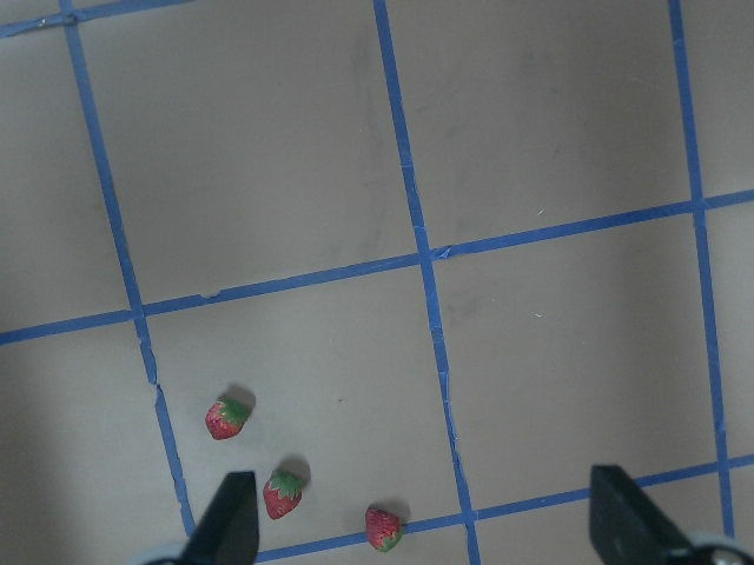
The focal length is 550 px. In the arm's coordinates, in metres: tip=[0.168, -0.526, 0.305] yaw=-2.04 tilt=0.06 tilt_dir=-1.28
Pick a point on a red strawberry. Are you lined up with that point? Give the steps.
Red strawberry: at (383, 526)
Going straight down, the gripper lands at: (382, 330)
Error right in the image: about -0.003 m
Error up in the image: about -0.164 m
Image right, in the arm's axes = (cos(yaw), sin(yaw)) = (cos(-2.04), sin(-2.04)) = (-0.452, -0.892)
Image up, in the arm's axes = (-sin(yaw), cos(yaw)) = (0.892, -0.452)
Move = error right * image right + error up * image up = -0.003 * (-0.452, -0.892) + (-0.164) * (0.892, -0.452) = (-0.145, 0.077) m
New position = tip + move = (0.168, -0.526) + (-0.145, 0.077) = (0.023, -0.449) m
Distance to move = sqrt((-0.145)^2 + 0.077^2) = 0.164 m
Lined up (within 0.02 m)? 0.164 >= 0.02, so no
